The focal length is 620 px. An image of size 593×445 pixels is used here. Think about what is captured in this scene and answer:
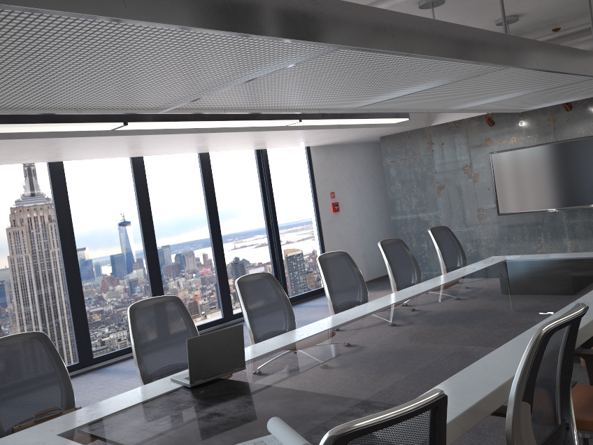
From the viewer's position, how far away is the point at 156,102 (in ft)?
10.7

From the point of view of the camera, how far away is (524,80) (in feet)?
14.9

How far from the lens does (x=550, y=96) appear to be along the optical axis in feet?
19.8

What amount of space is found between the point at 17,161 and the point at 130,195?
1758 mm

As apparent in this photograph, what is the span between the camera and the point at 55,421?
3.17 meters

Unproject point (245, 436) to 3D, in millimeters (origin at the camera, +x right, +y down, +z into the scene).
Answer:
(-214, 898, 2615)

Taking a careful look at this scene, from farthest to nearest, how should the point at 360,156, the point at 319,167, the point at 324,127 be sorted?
the point at 360,156, the point at 319,167, the point at 324,127

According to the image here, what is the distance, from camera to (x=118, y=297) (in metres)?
7.89

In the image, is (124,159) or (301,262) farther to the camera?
(301,262)

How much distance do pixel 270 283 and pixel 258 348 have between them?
85 cm

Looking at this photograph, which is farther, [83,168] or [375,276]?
[375,276]

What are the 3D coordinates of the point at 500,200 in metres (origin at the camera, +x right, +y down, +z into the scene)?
(3.02, -0.33, 9.27)

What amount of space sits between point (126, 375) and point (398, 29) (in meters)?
5.47

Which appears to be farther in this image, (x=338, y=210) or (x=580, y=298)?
(x=338, y=210)

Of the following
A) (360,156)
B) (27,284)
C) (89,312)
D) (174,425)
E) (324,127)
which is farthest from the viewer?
(360,156)

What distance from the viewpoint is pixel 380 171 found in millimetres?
12102

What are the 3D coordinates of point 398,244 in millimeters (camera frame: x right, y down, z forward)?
(1033, 222, 6295)

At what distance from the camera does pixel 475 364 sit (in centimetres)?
314

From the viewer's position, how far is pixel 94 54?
2.18m

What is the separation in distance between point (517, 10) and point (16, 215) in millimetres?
5996

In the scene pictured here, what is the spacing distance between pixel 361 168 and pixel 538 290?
7133mm

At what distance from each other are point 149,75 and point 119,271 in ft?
18.7

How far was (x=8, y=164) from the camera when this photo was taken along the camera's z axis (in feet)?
22.1
